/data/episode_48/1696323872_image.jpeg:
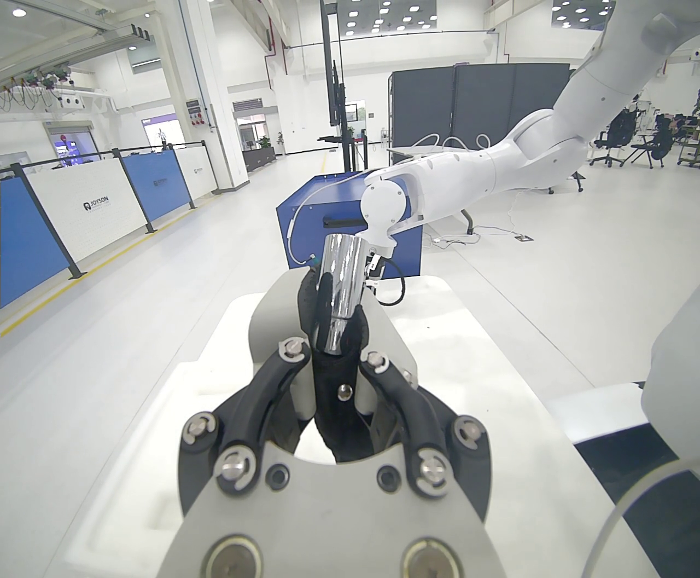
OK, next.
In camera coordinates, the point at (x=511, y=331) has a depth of 1.40 m.
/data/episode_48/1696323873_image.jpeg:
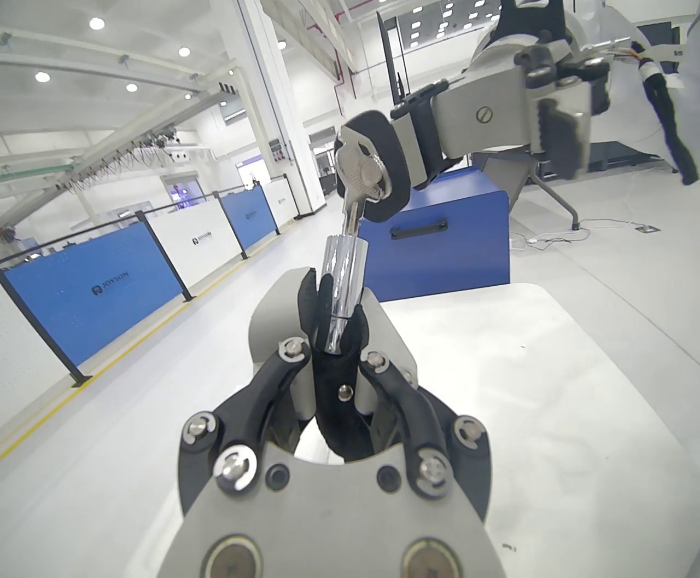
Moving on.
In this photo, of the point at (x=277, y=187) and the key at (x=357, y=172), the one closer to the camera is the key at (x=357, y=172).
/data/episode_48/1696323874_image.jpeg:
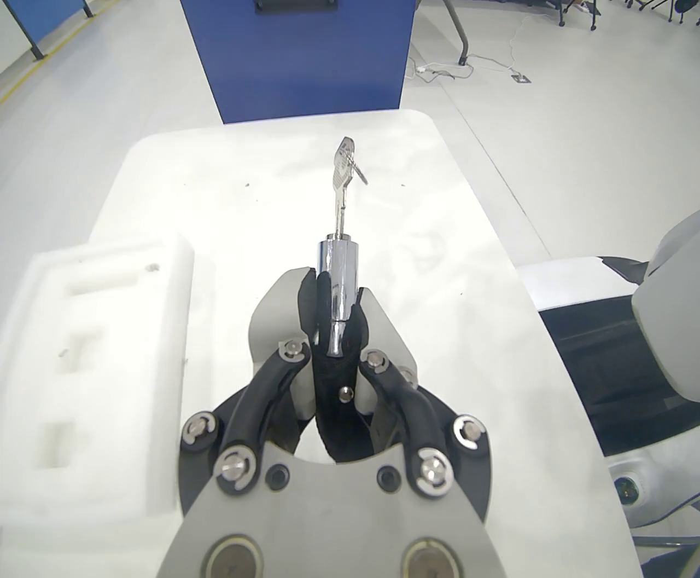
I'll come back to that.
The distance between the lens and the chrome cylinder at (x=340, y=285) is 0.11 m.
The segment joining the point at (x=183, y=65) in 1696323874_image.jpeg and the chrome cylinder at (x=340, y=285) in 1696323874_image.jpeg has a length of 2.94 m.
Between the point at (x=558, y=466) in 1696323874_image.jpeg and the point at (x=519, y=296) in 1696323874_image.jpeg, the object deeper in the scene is the point at (x=519, y=296) in 1696323874_image.jpeg.
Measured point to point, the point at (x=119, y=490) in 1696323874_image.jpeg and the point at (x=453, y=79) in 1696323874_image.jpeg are 2.63 m apart.
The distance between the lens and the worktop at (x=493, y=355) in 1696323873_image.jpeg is 0.45 m.
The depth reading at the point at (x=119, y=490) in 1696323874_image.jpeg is 0.20 m.
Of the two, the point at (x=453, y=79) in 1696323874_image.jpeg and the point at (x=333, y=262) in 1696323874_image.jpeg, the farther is the point at (x=453, y=79) in 1696323874_image.jpeg.
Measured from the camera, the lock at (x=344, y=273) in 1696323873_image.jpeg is 0.12 m away.
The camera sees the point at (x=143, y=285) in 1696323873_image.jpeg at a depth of 3.30 m.
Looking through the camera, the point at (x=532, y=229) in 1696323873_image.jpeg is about 2.33 m away.
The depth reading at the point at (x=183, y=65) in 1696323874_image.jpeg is 2.00 m.
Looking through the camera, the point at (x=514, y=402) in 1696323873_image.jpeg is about 0.36 m away.
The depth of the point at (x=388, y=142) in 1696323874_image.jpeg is 0.47 m.
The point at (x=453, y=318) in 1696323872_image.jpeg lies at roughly 0.58 m from the camera.
